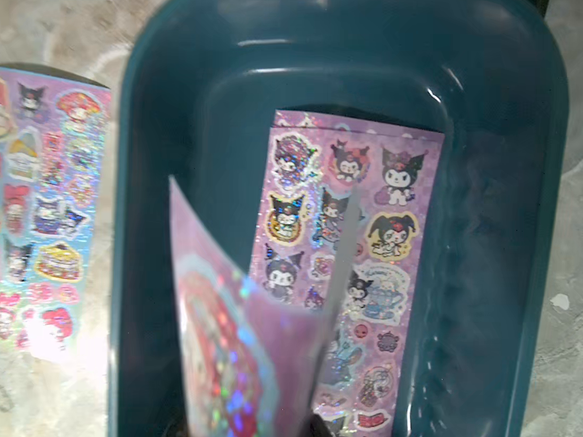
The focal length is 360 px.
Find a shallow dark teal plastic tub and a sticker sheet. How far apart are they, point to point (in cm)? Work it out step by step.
Shallow dark teal plastic tub: at (415, 44), depth ≈ 16.7 cm
Sticker sheet: at (47, 119), depth ≈ 22.5 cm
Difference in the image plane ≈ 20.4 cm
Depth difference = 22.5 - 16.7 = 5.8 cm
Straight-line distance = sqrt(difference in the image plane^2 + depth difference^2) = sqrt(20.4^2 + 5.8^2) = 21.2 cm
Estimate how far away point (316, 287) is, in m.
0.207
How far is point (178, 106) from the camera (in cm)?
19.3
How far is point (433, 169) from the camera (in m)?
0.189
